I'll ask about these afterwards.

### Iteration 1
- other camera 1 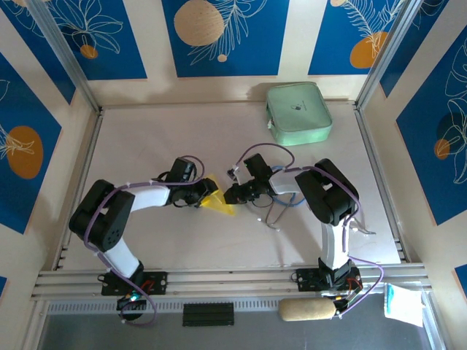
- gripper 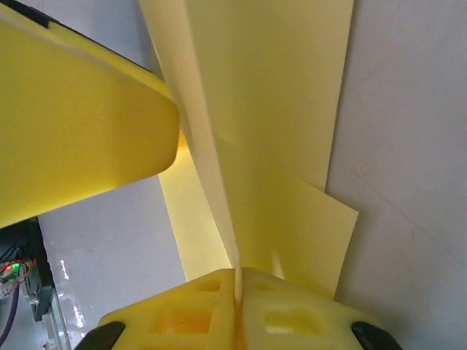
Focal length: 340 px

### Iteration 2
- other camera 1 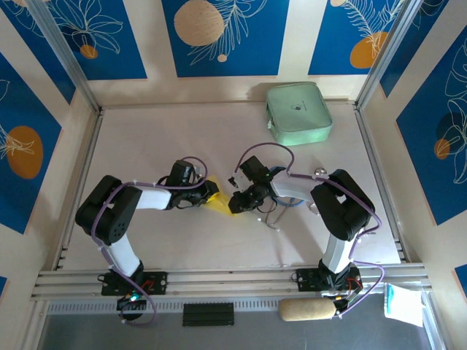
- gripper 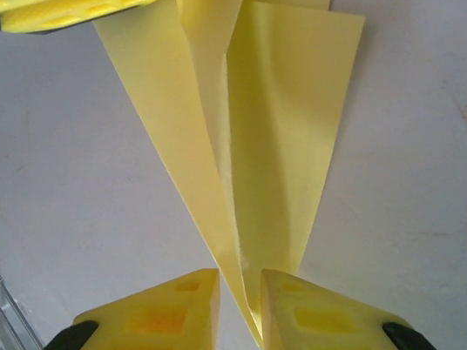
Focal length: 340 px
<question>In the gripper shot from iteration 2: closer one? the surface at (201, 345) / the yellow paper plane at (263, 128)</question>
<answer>surface at (201, 345)</answer>
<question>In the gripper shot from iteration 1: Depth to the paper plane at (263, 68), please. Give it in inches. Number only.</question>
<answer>3.4</answer>
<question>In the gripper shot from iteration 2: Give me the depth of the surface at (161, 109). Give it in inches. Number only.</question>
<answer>4.8</answer>
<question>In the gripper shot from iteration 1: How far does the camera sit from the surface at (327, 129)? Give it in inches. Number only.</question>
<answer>3.1</answer>
